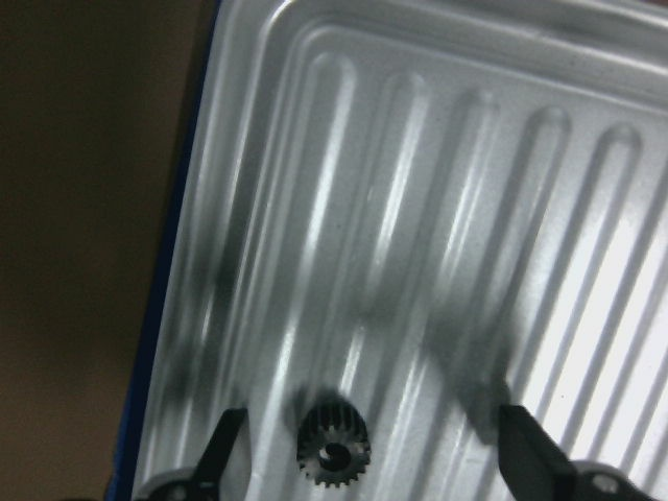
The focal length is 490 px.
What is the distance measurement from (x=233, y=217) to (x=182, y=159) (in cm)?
2.2

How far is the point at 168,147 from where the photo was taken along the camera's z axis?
0.14 meters

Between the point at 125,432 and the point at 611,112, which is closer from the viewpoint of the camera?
the point at 611,112

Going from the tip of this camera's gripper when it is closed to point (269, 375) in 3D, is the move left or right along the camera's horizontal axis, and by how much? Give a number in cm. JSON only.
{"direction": "left", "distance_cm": 3.2}

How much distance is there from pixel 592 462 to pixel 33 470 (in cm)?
17.9

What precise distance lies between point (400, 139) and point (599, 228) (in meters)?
0.06

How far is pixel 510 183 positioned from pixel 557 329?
46 millimetres

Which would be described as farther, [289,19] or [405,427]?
[405,427]

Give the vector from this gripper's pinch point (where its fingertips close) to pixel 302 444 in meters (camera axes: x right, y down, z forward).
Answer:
(-0.022, -0.001, -0.018)

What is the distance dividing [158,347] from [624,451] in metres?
0.15

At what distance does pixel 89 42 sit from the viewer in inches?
5.20

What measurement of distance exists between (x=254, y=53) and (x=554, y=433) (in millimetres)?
141

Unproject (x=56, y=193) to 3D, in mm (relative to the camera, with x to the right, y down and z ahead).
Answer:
(-81, -16, 140)

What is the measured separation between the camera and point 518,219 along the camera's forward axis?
137 mm

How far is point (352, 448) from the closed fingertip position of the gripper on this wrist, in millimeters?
22

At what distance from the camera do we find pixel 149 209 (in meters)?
0.14

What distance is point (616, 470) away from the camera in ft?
0.49

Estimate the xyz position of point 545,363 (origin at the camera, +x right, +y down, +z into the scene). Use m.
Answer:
(0.062, 0.034, 0.145)

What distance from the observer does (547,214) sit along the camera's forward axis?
137mm

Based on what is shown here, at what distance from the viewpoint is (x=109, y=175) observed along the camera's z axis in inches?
5.47

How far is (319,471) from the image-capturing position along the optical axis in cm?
14.0

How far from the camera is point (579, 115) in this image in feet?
0.43

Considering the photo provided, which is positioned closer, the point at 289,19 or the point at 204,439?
the point at 289,19

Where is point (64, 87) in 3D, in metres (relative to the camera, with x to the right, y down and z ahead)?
(-0.076, -0.045, 0.135)
